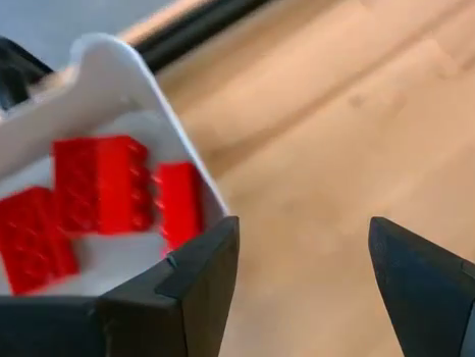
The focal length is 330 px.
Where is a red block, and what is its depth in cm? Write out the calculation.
Location: (38, 256)
Edges: (14, 195), (47, 284)
Size in pixels = sqrt((47 - 14)**2 + (284 - 195)**2) = 95 px
Actual size ~ 6.2 cm
Depth = focal length * actual size / size in pixels = 330 * 6.2 / 95 = 21.5 cm
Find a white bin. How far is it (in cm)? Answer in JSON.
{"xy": [108, 102], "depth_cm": 22.3}
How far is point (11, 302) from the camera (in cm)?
3.4
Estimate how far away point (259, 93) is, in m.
0.26
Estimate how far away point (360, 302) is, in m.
0.23
